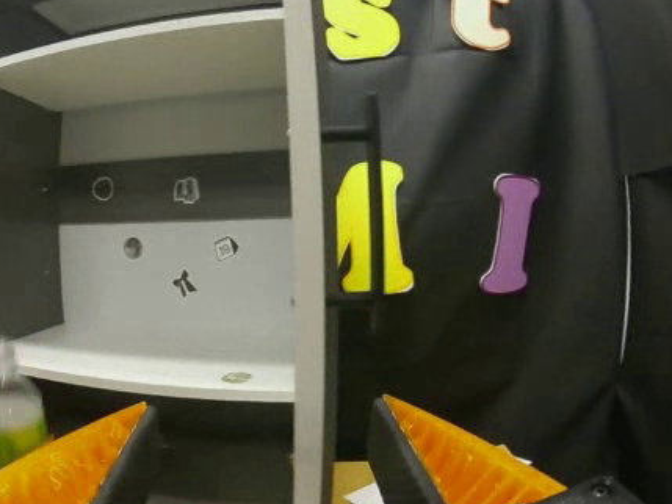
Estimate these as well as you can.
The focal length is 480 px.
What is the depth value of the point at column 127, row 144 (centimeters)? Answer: 76.1 centimeters
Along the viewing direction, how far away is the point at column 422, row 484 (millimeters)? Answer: 102 millimeters
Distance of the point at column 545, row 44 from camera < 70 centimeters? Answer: No
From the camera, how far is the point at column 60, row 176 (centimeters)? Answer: 75.3 centimeters
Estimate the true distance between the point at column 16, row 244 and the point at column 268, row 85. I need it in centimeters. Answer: 50.4 centimeters
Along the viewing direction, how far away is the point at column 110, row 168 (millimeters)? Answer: 763 millimeters
